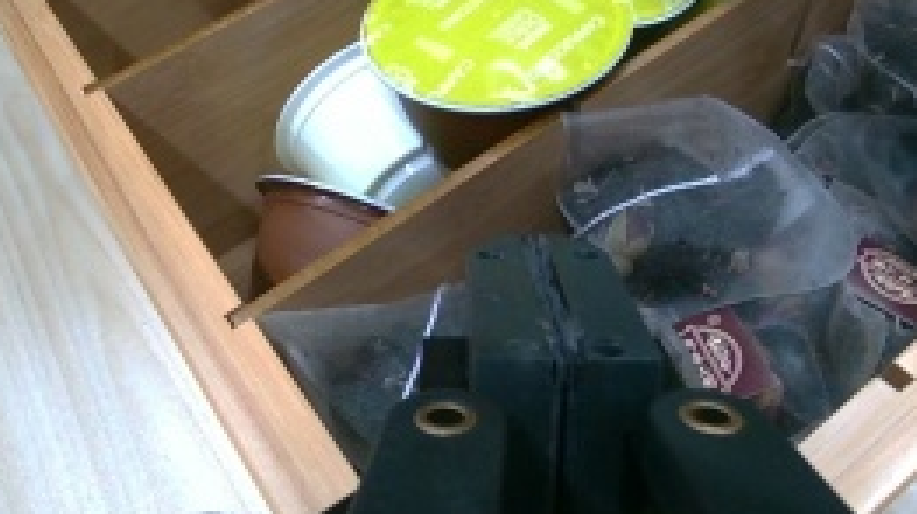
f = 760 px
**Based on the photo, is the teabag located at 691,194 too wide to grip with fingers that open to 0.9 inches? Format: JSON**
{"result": true}

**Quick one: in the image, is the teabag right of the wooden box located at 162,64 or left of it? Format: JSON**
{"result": "right"}

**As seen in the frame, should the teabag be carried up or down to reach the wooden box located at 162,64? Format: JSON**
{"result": "up"}

